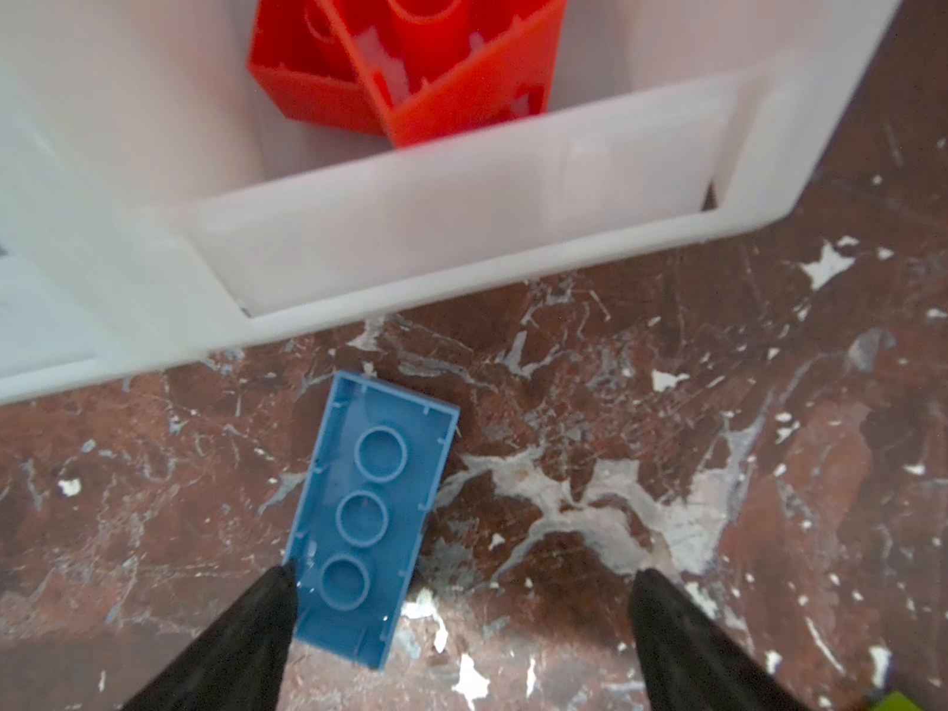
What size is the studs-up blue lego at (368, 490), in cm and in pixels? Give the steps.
Real size ≈ 6.4 cm
Endpoints: (321, 648), (399, 387)
Size in the image = √((399 - 321)² + (648 - 387)²) = 272 px
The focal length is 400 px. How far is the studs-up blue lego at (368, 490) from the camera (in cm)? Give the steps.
Depth = focal length · real size / size in the image = 400 · 6.4 / 272 = 9.4 cm
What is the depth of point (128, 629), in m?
0.117
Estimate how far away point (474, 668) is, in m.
0.112
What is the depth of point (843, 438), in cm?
10.5
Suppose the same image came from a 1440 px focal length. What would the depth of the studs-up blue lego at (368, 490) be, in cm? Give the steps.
Depth = focal length · real size / size in the image = 1440 · 6.4 / 272 = 33.9 cm
